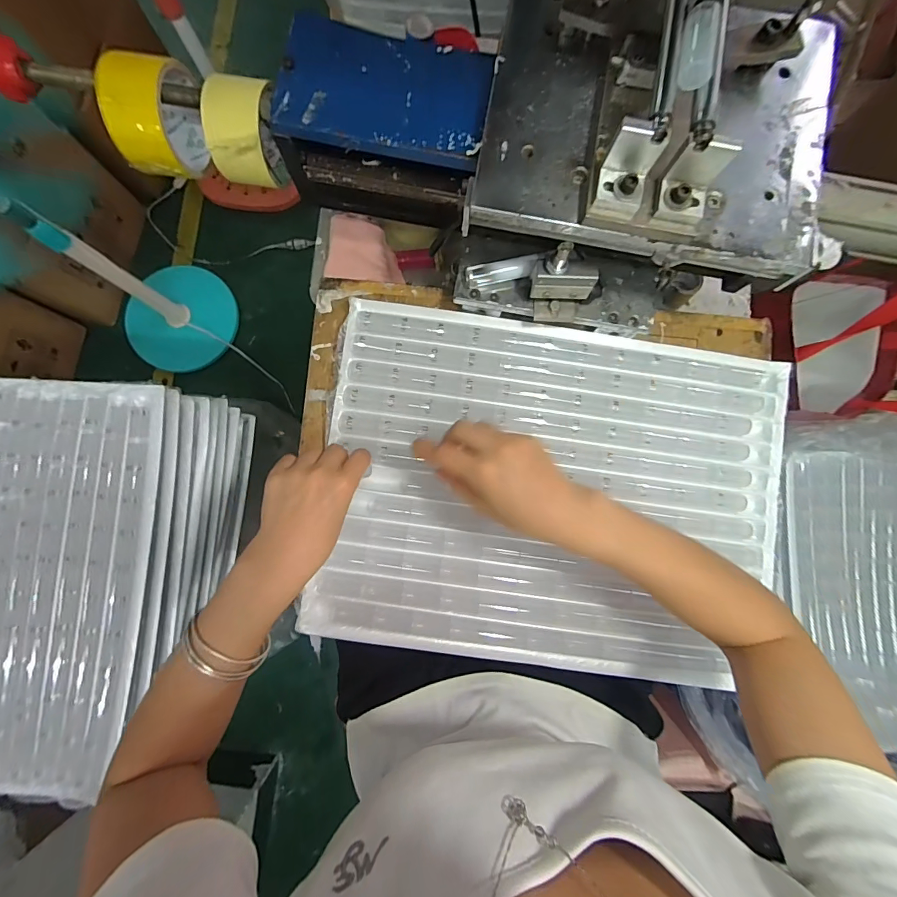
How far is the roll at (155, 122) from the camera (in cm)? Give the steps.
Opposite edges: (152, 55), (153, 175)
Real size ≈ 11.5 cm
Size in pixels = √((153 - 152)² + (175 - 55)²) = 120 px
Focal length ≈ 410 px
Depth = focal length · real size / size in pixels = 410 · 11.5 / 120 = 39.3 cm
